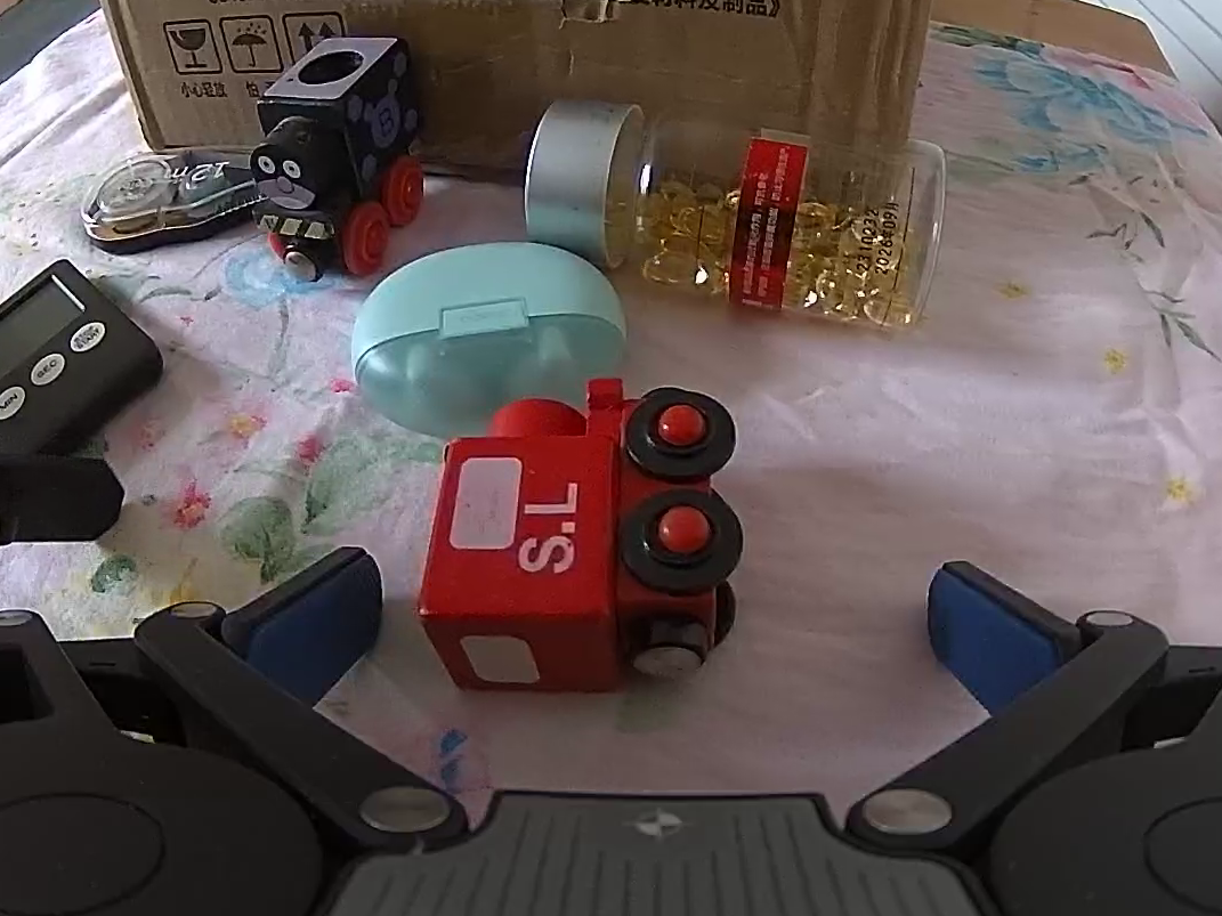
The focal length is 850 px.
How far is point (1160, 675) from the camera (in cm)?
7.6
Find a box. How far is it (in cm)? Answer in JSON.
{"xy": [798, 30], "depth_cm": 19.0}
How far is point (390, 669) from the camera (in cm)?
13.9
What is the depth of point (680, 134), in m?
0.214
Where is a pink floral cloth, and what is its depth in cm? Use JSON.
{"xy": [1121, 411], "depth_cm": 18.3}
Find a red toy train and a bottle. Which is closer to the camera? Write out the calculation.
Red toy train: pixel (582, 554), depth ~ 12.7 cm
Bottle: pixel (766, 220), depth ~ 17.7 cm
Comparison: 12.7 < 17.7
Answer: red toy train
